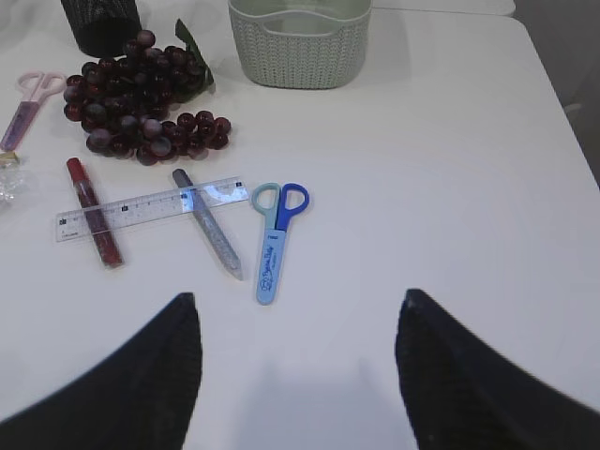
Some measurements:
Prompt: Which way must you shift to be aligned with the ruler: left or right?
Response: left

Prompt: how much distance between gripper fingers and the silver glue pen seen at [202, 215]
Response: 11.5 inches

Prompt: Lateral offset direction of the red glue pen seen at [103, 236] relative to the TCP: left or right?
Response: left

Prompt: How far does the blue scissors sit from the gripper fingertips?
Response: 11.4 inches

